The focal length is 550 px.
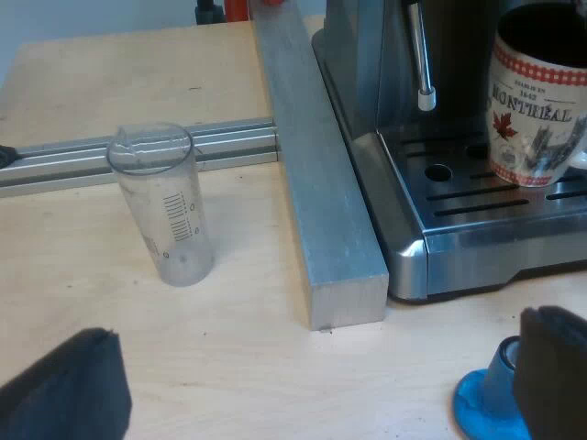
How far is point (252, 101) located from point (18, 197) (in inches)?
9.14

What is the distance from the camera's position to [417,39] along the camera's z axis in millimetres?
375

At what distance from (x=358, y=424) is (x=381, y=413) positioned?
0.051 feet

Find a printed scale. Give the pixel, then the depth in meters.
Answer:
(181, 218), 0.357 meters

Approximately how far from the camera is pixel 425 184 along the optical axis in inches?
15.22

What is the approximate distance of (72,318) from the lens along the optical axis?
0.387 meters

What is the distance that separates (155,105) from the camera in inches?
22.04

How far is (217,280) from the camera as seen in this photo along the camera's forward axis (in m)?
0.405

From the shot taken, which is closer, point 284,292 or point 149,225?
point 149,225

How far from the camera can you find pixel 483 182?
15.19 inches

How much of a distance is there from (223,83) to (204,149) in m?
0.129

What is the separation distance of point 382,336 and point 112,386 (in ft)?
0.902

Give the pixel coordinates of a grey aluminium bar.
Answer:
(316, 193)

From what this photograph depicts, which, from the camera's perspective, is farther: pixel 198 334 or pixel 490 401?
pixel 198 334

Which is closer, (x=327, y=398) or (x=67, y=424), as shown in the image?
(x=67, y=424)

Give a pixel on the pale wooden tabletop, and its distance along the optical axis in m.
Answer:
[229, 348], 0.366 m

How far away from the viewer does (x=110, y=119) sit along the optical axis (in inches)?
21.45

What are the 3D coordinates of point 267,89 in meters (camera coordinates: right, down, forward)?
(-0.030, -0.131, 0.503)

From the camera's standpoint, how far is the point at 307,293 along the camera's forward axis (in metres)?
0.357

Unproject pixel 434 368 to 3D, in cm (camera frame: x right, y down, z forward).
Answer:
(8.4, 8.5, 35.2)
